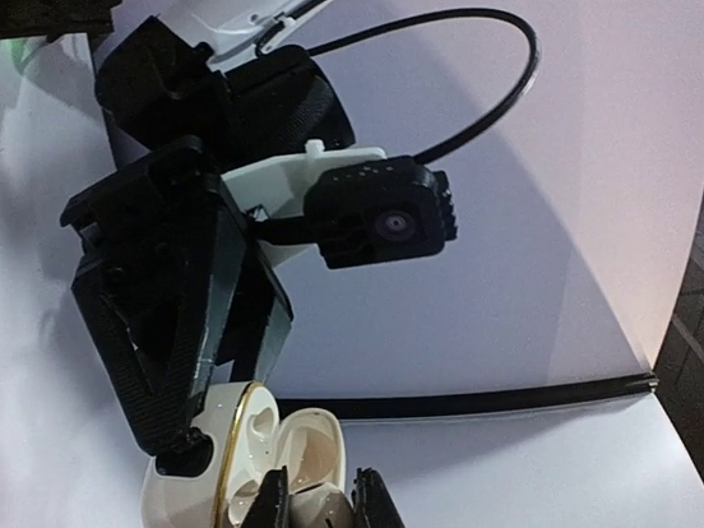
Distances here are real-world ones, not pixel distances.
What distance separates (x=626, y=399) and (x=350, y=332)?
0.61 meters

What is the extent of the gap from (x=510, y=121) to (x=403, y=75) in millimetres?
163

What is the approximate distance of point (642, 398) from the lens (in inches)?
29.81

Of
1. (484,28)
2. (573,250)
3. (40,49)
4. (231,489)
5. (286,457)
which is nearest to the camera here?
(231,489)

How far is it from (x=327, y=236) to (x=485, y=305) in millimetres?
599

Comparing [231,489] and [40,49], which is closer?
[231,489]

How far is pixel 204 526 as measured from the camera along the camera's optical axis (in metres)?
0.08

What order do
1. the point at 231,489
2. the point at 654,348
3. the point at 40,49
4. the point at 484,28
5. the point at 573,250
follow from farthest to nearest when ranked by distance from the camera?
the point at 654,348 → the point at 573,250 → the point at 484,28 → the point at 40,49 → the point at 231,489

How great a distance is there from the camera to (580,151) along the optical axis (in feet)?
1.90

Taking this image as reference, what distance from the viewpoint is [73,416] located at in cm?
42.8

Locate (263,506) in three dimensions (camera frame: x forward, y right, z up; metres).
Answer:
(0.071, -0.016, -0.045)

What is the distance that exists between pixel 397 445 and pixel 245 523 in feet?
2.44

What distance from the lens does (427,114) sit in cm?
56.7

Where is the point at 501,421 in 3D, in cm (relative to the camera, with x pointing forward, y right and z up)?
(77.3, 29.2, -30.1)

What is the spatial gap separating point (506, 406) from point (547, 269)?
28.9 centimetres

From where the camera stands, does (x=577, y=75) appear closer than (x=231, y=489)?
No

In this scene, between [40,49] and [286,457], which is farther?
[40,49]

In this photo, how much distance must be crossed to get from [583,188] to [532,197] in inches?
3.45

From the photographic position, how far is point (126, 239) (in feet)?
0.46

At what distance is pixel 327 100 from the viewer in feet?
0.73

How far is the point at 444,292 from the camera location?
27.42 inches

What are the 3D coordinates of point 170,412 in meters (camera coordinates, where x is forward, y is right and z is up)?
(0.100, -0.046, -0.038)

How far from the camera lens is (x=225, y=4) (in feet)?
0.77
